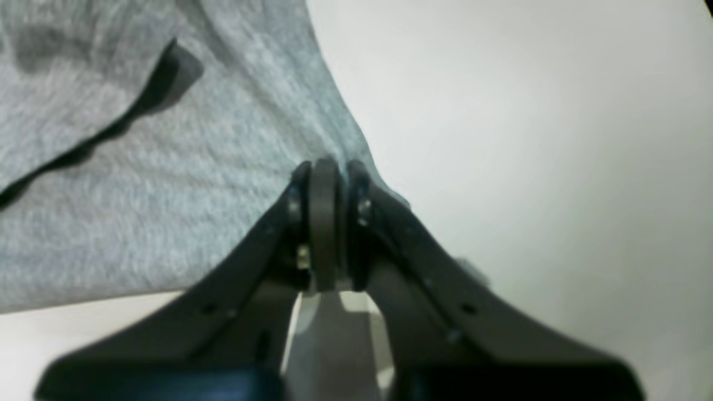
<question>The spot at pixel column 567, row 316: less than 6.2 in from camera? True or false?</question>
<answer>True</answer>
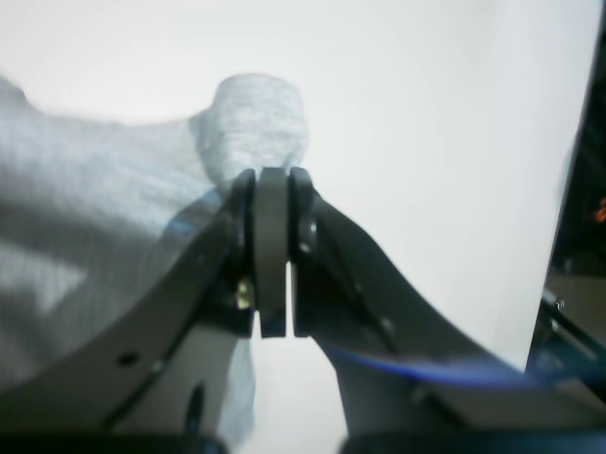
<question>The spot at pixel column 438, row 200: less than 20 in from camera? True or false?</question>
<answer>True</answer>
